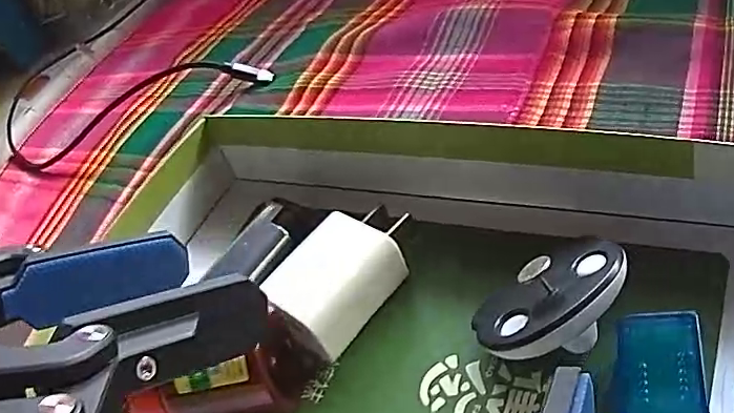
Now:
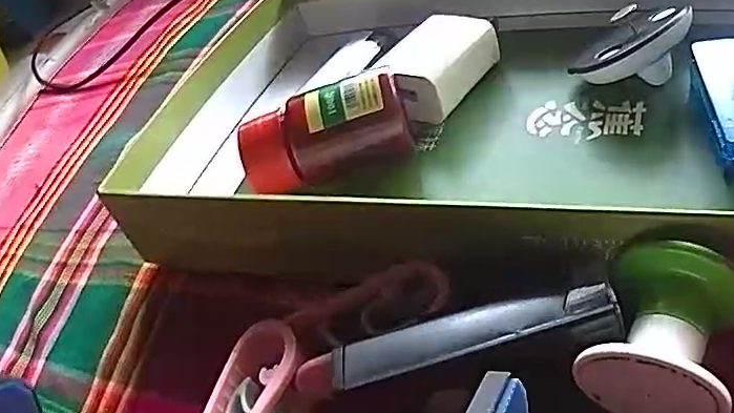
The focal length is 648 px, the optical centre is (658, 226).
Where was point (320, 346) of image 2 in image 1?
out of view
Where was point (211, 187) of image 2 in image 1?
hidden
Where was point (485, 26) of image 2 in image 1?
[386, 242]
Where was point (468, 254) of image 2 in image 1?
out of view
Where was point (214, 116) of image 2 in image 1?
hidden
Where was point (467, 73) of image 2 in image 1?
[363, 304]
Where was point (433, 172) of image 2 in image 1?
out of view
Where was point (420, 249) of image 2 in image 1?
out of view
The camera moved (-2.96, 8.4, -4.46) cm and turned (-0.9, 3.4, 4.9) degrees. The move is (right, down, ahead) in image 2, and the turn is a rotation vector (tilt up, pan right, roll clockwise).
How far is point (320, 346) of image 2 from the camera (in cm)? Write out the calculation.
Same point in image 1: out of view, so can't triangulate
Depth by eye ≈ 14.6 cm
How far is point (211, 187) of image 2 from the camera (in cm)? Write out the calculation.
Same point in image 1: hidden, so can't triangulate
Depth by eye ≈ 20.3 cm
